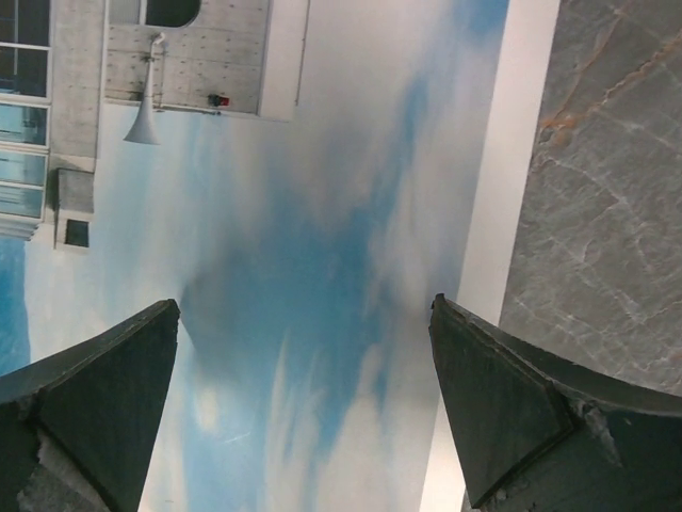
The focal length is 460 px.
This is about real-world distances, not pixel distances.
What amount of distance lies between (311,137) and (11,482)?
11.7cm

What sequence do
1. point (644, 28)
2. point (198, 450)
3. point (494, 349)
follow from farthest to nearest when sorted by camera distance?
point (198, 450)
point (644, 28)
point (494, 349)

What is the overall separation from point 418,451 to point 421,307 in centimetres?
5.0

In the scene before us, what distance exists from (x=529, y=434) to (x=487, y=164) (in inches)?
3.44

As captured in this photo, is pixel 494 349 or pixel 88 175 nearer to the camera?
pixel 494 349

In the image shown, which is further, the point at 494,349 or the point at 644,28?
the point at 644,28

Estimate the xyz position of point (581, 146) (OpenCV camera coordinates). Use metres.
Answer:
(0.073, -0.033, 0.146)

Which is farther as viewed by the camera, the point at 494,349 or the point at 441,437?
the point at 441,437

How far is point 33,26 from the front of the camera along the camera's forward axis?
14.6 centimetres

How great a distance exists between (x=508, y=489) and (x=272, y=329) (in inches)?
3.45

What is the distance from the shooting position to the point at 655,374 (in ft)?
0.507

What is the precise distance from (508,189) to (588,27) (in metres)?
0.052

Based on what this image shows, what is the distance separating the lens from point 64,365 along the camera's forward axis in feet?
0.283

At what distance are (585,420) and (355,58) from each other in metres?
0.118

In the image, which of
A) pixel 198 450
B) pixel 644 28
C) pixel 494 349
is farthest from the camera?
pixel 198 450

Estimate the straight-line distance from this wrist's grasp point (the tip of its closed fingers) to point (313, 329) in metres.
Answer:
0.011

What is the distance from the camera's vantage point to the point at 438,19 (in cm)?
14.2

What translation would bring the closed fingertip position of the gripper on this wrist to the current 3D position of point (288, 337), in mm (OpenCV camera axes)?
(-6, 11, 8)

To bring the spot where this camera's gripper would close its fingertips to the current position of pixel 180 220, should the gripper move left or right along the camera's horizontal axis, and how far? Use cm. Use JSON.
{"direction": "left", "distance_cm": 4.2}

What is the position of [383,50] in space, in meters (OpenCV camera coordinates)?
(0.013, -0.063, 0.143)

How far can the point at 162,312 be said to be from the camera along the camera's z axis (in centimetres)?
12.7

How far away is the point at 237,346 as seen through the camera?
0.158 m

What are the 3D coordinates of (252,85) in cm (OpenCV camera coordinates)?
(-2.9, -5.4, 14.6)

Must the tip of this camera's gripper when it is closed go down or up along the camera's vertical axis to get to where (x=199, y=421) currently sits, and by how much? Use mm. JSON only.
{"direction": "down", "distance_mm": 42}

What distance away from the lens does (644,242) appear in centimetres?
14.9

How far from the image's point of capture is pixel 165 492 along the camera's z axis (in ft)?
0.541

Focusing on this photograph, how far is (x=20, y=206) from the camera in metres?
0.154
